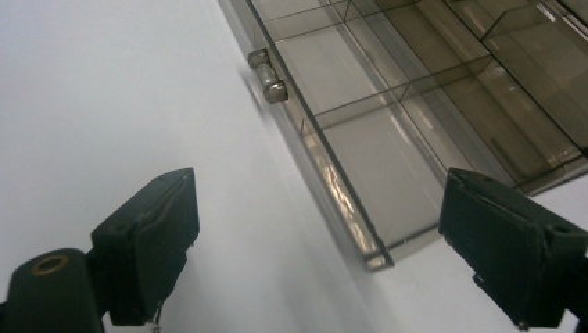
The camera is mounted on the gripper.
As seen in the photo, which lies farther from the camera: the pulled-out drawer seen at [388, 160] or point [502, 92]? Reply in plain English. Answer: It's point [502, 92].
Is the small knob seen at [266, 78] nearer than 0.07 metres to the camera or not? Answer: No.
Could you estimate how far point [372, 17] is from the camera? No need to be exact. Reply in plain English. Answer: Somewhere near 0.22 metres.
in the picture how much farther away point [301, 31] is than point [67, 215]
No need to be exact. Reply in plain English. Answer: Depth difference is 0.06 metres.
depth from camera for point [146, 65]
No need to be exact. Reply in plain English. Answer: That's 0.18 metres.
